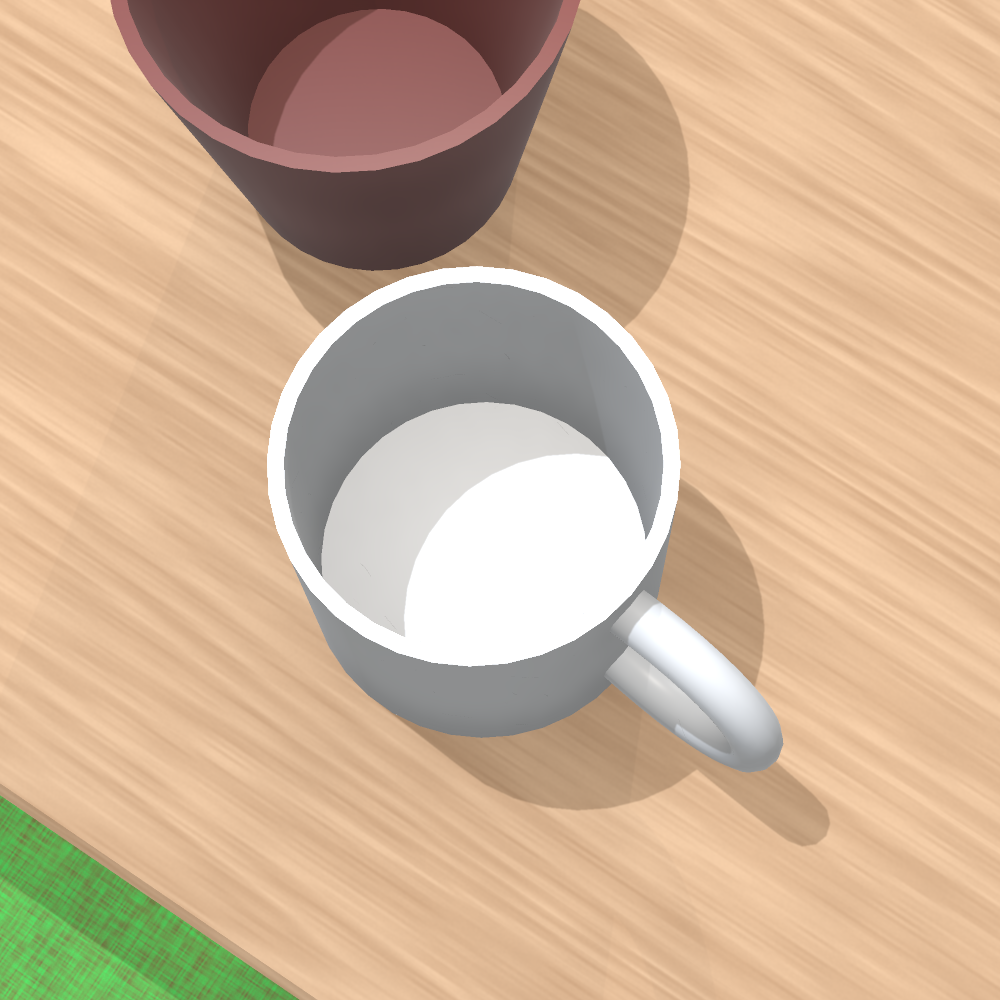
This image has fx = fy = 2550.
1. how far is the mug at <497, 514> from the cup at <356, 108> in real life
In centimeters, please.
9.5 centimeters
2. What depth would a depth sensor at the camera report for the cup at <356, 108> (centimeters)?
55.1 centimeters
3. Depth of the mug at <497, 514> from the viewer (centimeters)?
52.9 centimeters
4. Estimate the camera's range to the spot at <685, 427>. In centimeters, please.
53.7 centimeters
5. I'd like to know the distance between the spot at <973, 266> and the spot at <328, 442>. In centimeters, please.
14.7 centimeters
